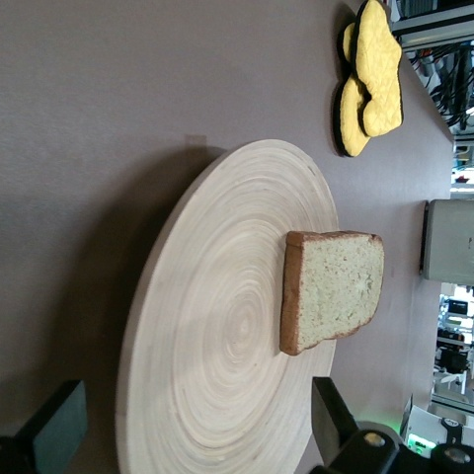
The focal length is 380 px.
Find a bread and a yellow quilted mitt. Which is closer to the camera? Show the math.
Bread: at (334, 269), depth ≈ 37.5 cm
Yellow quilted mitt: at (375, 51), depth ≈ 49.1 cm
Depths: 37.5 < 49.1
Closer to the camera: bread
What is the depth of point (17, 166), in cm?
17.2
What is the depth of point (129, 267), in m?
0.233
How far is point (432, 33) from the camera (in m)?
0.647
